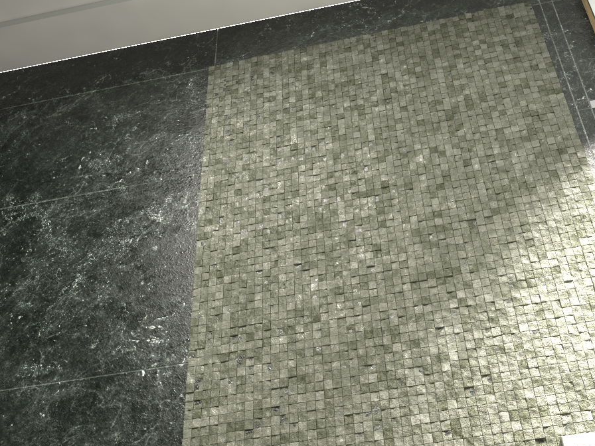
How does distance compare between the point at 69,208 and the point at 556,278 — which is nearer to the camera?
the point at 556,278

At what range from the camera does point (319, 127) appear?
1692mm

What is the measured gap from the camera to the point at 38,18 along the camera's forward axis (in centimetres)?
204

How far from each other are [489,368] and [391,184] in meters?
0.55

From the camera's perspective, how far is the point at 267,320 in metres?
1.43

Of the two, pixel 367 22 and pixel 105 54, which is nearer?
pixel 367 22

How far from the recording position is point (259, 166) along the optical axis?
168cm

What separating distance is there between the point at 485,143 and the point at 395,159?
0.25 m

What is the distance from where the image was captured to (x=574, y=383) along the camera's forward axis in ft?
3.73

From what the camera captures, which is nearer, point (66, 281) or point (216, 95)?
point (66, 281)

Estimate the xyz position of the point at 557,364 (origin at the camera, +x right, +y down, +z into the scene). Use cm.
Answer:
(55, 30, 117)

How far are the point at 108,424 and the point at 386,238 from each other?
2.56 feet

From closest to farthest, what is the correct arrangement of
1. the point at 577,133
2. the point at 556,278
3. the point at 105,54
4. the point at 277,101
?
the point at 556,278 → the point at 577,133 → the point at 277,101 → the point at 105,54

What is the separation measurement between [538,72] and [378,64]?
1.55 feet

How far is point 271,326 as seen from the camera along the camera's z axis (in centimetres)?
141

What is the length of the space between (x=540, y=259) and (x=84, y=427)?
1131 millimetres

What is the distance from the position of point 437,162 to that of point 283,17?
825 millimetres

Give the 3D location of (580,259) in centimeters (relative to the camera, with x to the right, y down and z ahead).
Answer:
(65, 9, 126)

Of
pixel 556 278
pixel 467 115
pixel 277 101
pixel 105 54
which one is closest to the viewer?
pixel 556 278

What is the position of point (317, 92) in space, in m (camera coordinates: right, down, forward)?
(0.06, -0.39, 1.76)

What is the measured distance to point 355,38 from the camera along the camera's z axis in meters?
1.84

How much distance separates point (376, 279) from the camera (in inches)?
55.0

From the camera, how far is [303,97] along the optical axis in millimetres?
1770
